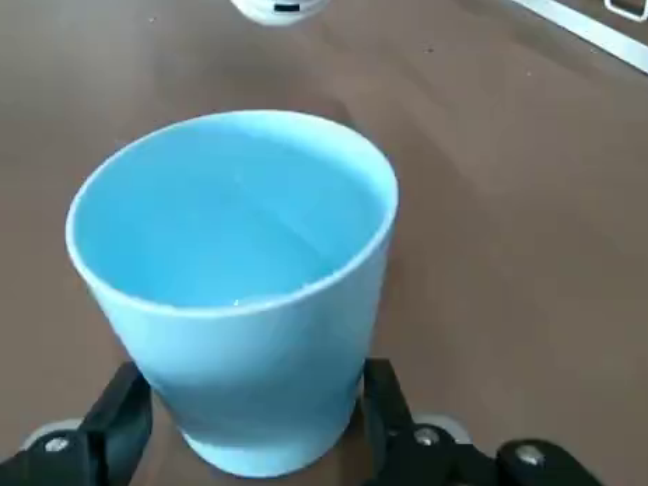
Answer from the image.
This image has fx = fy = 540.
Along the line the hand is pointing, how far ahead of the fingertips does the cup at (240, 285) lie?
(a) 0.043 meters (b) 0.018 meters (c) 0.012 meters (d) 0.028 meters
(d)
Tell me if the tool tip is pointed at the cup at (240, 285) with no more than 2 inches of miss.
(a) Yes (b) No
(a)
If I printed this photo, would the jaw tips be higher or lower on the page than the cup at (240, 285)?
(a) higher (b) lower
(b)
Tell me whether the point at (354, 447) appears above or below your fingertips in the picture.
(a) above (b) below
(b)
